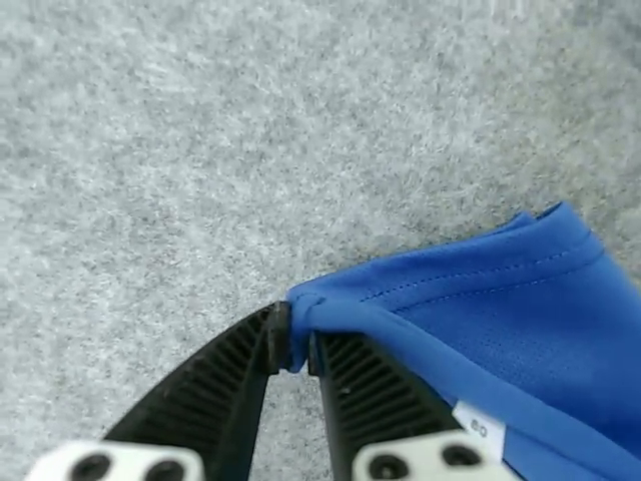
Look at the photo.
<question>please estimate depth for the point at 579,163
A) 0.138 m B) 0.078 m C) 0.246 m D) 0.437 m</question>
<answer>A)</answer>
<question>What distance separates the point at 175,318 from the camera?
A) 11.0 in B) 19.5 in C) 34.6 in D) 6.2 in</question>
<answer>D)</answer>
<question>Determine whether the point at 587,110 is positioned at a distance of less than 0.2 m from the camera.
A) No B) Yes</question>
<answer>B)</answer>
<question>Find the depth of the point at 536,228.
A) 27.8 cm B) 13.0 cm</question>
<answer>B)</answer>
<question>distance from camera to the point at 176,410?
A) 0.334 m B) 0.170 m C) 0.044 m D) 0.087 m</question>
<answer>D)</answer>
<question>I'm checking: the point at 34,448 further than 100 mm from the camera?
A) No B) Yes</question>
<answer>B)</answer>
